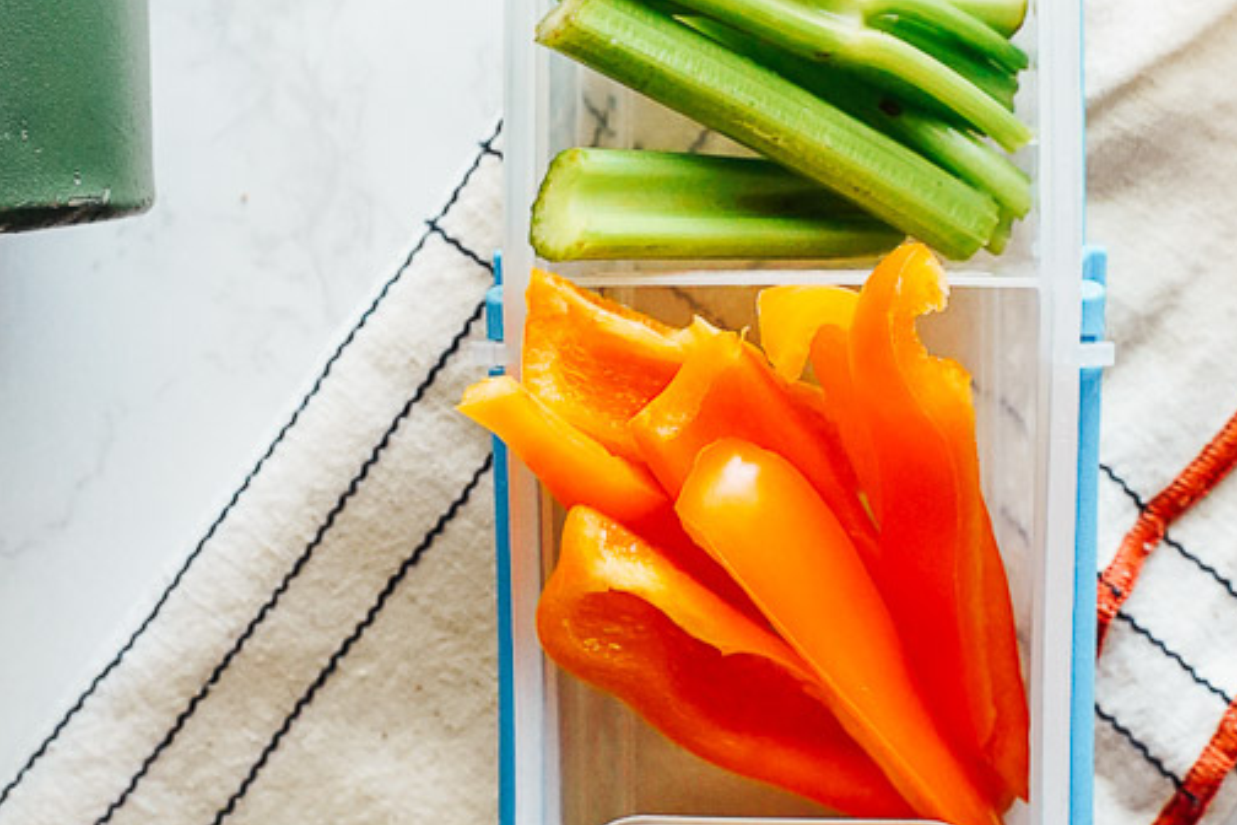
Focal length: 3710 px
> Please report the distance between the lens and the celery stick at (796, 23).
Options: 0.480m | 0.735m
0.480m
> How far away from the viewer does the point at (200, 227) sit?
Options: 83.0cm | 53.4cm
53.4cm
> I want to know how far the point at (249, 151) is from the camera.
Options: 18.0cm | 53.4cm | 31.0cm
53.4cm
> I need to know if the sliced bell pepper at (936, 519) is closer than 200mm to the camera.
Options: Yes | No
No
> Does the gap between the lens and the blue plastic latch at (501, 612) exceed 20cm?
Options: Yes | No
Yes
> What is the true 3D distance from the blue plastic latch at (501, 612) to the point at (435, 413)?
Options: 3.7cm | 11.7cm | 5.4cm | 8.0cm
3.7cm
